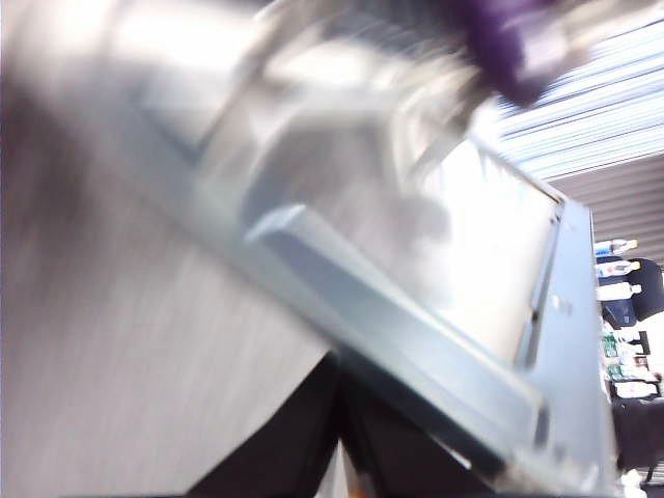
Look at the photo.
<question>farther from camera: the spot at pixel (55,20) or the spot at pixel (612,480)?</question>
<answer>spot at pixel (55,20)</answer>
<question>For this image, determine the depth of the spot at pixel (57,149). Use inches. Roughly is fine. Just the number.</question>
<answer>7</answer>
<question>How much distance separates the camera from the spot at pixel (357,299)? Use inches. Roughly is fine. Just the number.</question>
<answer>6</answer>
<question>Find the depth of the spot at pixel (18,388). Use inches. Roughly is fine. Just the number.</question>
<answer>7</answer>
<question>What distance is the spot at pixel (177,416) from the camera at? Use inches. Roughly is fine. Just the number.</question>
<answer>8</answer>
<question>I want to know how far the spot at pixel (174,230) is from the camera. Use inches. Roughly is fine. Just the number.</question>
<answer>8</answer>
